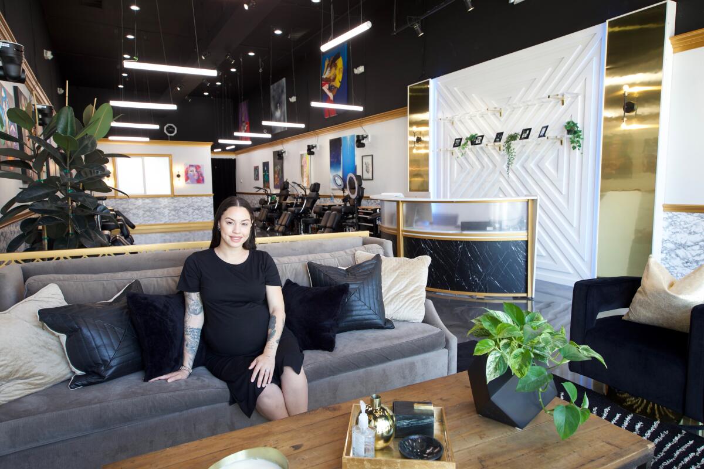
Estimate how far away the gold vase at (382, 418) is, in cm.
128.8
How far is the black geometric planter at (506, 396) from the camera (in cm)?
140.1
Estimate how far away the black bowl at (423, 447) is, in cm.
123.9
